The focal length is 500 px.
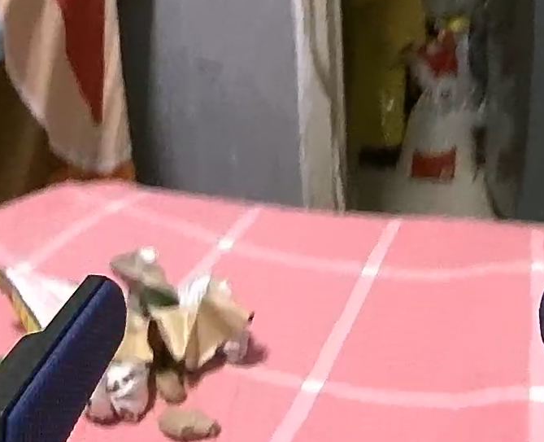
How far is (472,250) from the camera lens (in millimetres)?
306

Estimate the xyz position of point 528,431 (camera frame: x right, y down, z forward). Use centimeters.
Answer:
(9.8, 8.8, 16.8)

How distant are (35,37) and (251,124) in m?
0.345

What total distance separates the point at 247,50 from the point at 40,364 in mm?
637

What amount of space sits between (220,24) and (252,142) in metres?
0.176

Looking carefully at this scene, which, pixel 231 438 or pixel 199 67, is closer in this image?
pixel 231 438

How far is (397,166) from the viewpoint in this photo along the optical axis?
1650 mm

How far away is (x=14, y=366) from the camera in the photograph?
0.264 feet

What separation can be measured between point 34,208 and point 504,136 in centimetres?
111.4

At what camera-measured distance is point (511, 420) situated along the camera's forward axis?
0.177 meters

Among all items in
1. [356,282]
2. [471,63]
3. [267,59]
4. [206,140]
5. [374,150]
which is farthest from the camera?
[374,150]

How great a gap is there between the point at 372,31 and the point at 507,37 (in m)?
0.512

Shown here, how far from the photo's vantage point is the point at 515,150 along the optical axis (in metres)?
1.035

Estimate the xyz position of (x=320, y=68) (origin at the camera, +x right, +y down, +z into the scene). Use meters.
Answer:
(0.065, -0.206, 0.657)

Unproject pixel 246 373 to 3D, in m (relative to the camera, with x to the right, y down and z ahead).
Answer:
(-0.014, 0.077, 0.246)

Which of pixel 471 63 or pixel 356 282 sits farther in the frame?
pixel 471 63

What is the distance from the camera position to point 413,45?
1447 mm

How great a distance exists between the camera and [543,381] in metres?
0.187

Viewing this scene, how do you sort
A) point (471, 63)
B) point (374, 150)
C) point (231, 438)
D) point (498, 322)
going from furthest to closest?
point (374, 150), point (471, 63), point (498, 322), point (231, 438)

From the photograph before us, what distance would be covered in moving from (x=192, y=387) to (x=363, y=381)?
83mm

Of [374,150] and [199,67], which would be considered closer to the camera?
[199,67]

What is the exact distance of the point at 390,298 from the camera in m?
0.286

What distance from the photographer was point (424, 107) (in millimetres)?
1491
